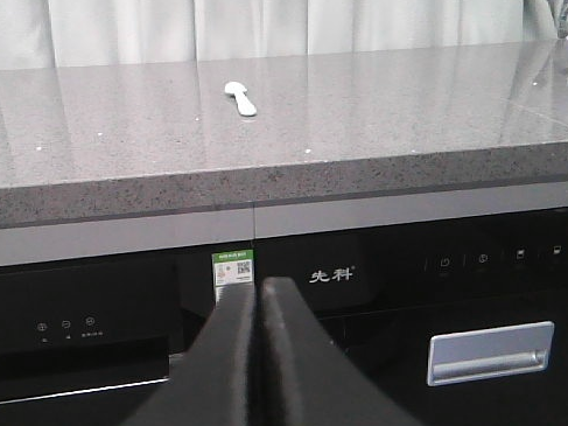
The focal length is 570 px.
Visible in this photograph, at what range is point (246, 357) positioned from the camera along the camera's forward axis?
0.092 m

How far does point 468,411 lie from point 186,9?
843 mm

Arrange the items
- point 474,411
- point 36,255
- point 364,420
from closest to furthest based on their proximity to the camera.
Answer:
1. point 364,420
2. point 36,255
3. point 474,411

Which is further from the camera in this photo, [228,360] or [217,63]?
[217,63]

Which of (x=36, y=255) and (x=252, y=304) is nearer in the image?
(x=252, y=304)

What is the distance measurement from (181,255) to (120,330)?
0.365 ft

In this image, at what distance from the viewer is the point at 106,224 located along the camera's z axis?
1.914ft

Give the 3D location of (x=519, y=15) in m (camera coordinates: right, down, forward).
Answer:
(0.497, -0.418, 1.243)

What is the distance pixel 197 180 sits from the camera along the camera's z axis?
1.887 feet

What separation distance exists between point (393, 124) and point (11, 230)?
1.456 ft

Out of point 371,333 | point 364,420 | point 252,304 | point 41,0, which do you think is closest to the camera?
point 364,420

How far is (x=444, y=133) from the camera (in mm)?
670

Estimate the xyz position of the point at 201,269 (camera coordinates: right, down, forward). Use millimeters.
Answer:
(-90, 61, 632)

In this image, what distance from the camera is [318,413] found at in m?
0.075

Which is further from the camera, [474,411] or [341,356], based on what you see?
[474,411]

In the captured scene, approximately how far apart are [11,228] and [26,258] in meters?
0.038

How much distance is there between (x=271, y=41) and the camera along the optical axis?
1.161 metres

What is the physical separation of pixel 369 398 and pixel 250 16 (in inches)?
45.17

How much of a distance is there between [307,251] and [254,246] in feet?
0.195

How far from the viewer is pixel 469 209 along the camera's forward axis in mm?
668

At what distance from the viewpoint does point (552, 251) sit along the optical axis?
719 millimetres

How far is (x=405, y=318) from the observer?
71.6 cm

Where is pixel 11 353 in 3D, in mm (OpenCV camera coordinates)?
(-291, 149, 623)
